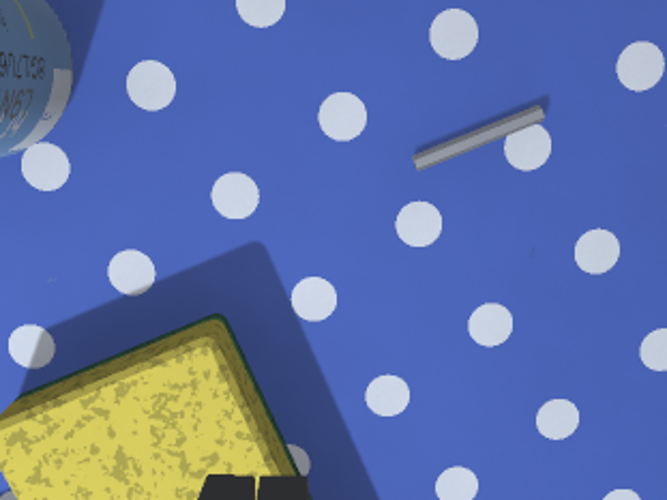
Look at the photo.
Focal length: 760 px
At what distance from the camera does the sponge at pixel [142, 475] appear?
A: 11cm B: 5cm C: 22cm
C: 22cm
Could you work out the distance between the spot at pixel [297, 179] and the sponge at pixel [142, 475]?
A: 14cm B: 7cm C: 19cm D: 10cm
D: 10cm
What's the distance from my viewpoint to the spot at pixel [477, 438]?
A: 84cm B: 13cm C: 25cm D: 46cm
C: 25cm
